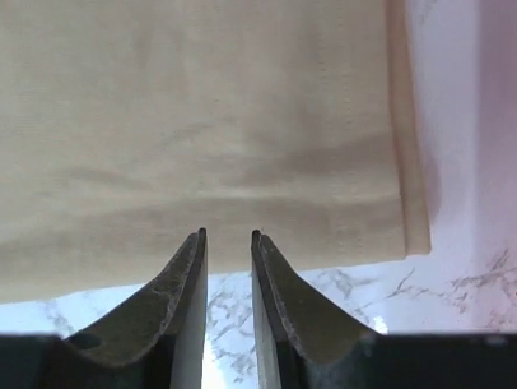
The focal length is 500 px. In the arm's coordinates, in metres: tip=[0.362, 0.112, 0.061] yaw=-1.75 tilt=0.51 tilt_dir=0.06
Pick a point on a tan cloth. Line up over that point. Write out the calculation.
Tan cloth: at (119, 73)
Going straight down, the gripper lands at: (244, 186)
Error right in the picture ~ -0.045 m
Error up in the picture ~ 0.043 m
Picture right, in the arm's axes = (cos(yaw), sin(yaw)) = (cos(-1.75), sin(-1.75)) = (-0.178, -0.984)
Picture up, in the arm's axes = (-sin(yaw), cos(yaw)) = (0.984, -0.178)
Move = error right * picture right + error up * picture up = -0.045 * (-0.178, -0.984) + 0.043 * (0.984, -0.178) = (0.050, 0.037) m
Target = tip + move = (0.362, 0.112) + (0.050, 0.037) = (0.412, 0.149) m
Distance to move = sqrt(0.050**2 + 0.037**2) = 0.062 m
Lined up already (within 0.02 m)? 0.062 >= 0.02, so no
